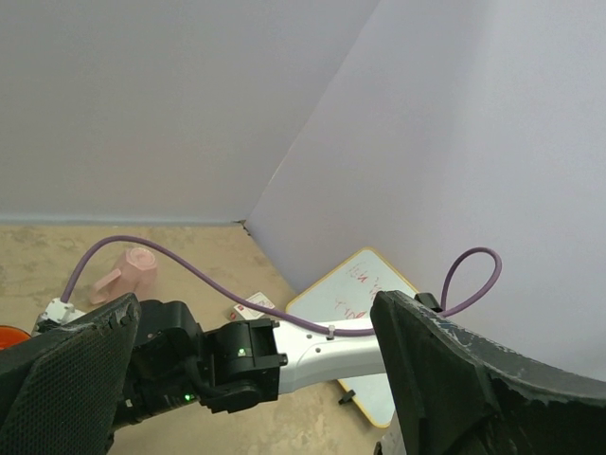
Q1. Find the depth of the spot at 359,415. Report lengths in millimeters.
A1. 883 mm.

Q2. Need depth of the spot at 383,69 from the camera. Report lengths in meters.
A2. 1.046 m.

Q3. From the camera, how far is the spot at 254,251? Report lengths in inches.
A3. 46.4 in.

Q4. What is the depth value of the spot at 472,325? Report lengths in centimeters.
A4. 92.5 cm.

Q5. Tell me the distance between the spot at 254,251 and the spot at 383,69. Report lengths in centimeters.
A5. 59.9 cm.

